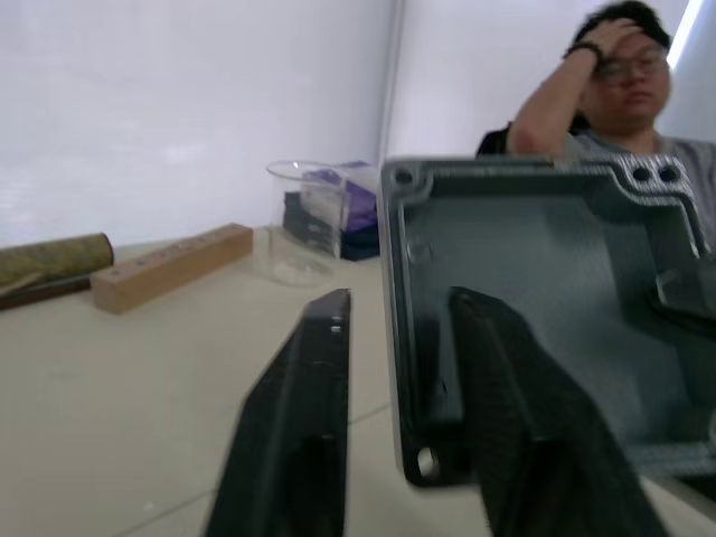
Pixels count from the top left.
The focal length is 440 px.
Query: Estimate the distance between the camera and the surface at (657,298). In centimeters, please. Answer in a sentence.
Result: Seen from the camera, the surface at (657,298) lies at a depth of 11.2 centimeters.
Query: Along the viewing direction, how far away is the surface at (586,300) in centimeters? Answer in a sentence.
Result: Relative to the camera, the surface at (586,300) sits at a depth of 11.1 centimeters.
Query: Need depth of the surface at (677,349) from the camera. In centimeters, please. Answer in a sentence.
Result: The camera is separated from the surface at (677,349) by 10.8 centimeters.
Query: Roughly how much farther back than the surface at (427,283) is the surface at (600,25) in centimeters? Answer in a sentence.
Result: Depth-wise, the surface at (600,25) exceeds the surface at (427,283) by 76.5 centimeters.
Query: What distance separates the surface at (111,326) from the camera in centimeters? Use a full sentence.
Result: The camera's distance to the surface at (111,326) comes out to 39.3 centimeters.
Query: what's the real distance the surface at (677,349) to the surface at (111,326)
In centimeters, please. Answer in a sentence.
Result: The segment joining the surface at (677,349) and the surface at (111,326) has a length of 41.5 centimeters.
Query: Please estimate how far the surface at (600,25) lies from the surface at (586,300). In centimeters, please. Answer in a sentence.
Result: Measured in 3D, the distance from the surface at (600,25) to the surface at (586,300) is 99.5 centimeters.
